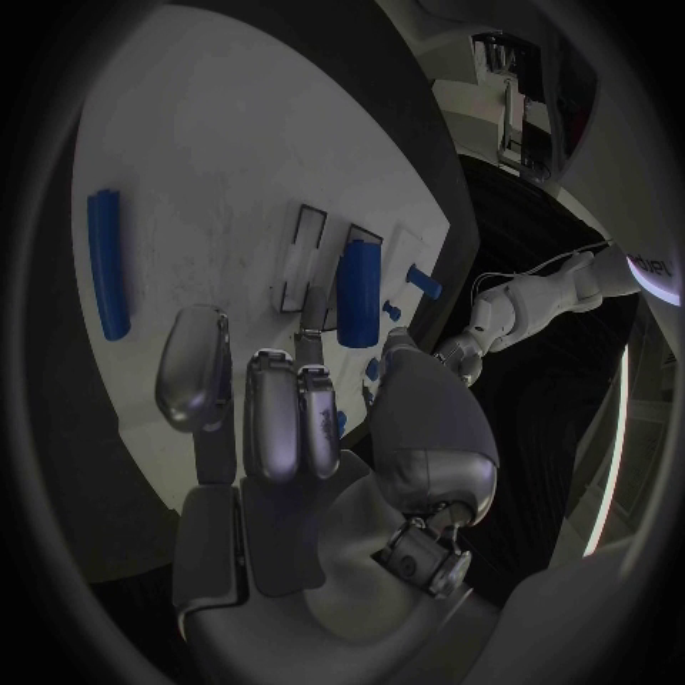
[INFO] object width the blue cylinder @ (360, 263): 29 millimeters
